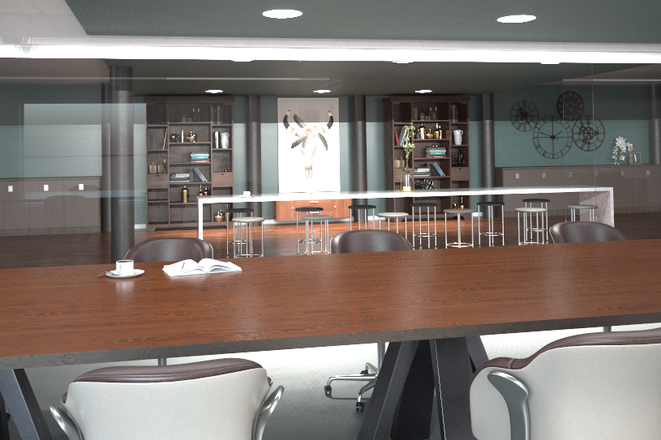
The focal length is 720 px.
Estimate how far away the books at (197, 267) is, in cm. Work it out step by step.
Edge pixels: (163, 269), (235, 264)
Real span ≈ 28.9 cm
Apparent span = √((235 − 163)² + (269 − 264)²) = 72 px
Distance = focal length × real span / apparent span = 720 × 28.9 / 72 = 289.0 cm
